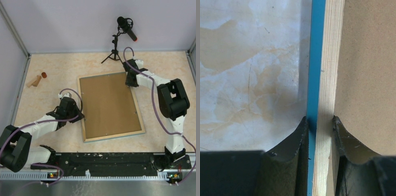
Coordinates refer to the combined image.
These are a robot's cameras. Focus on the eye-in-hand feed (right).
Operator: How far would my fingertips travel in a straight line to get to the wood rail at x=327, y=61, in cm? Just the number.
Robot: 5
